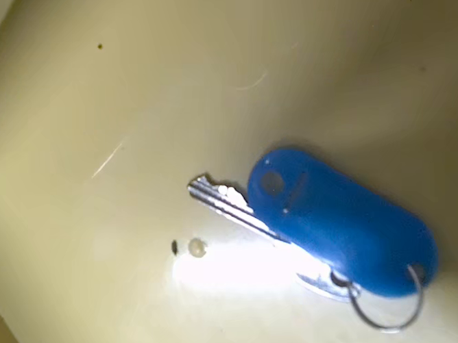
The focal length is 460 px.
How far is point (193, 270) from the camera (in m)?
0.143
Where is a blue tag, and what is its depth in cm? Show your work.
Location: (312, 204)
Edges: (321, 260), (363, 187)
Size in pixels = √((363 − 321)² + (260 − 187)²) = 84 px
Real size ≈ 2.0 cm
Depth = focal length × real size / size in pixels = 460 × 2.0 / 84 = 11.0 cm
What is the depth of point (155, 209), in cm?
14.3
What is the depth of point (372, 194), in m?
0.113
